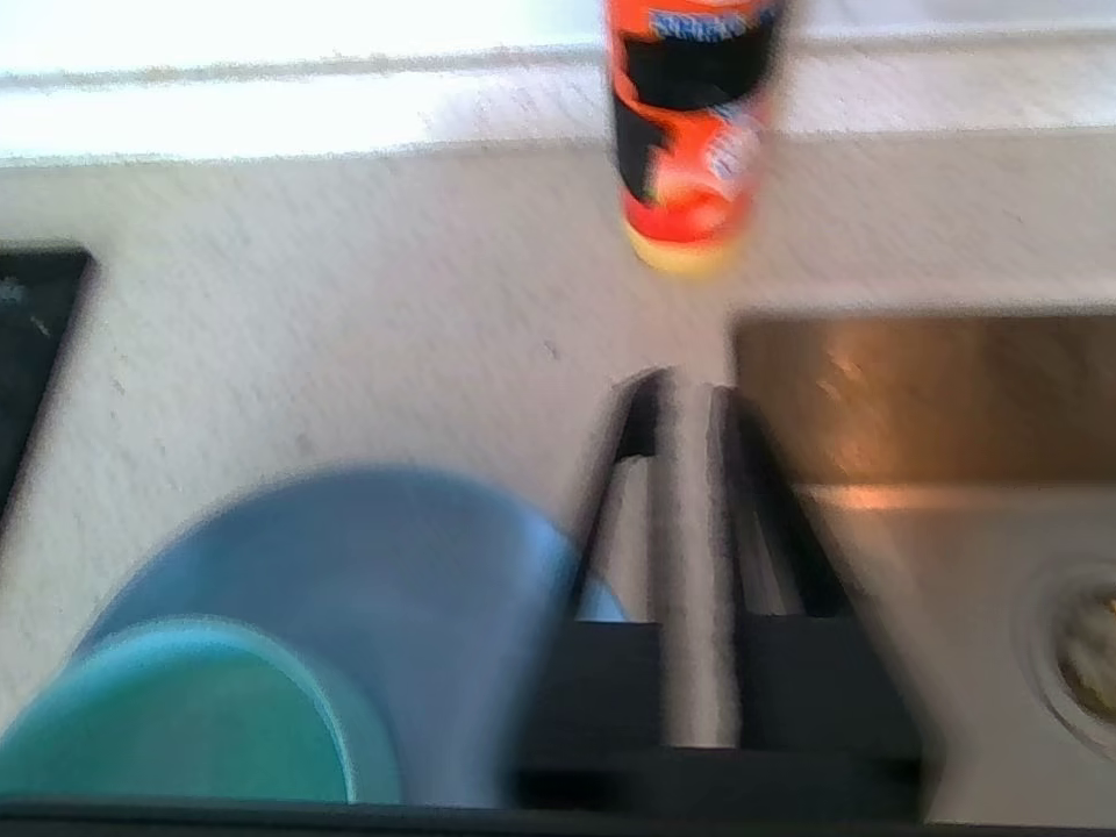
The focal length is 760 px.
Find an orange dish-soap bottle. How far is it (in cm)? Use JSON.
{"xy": [691, 50], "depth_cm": 23.5}
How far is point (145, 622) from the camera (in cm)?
24.9
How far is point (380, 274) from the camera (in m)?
0.345
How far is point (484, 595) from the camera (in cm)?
27.2
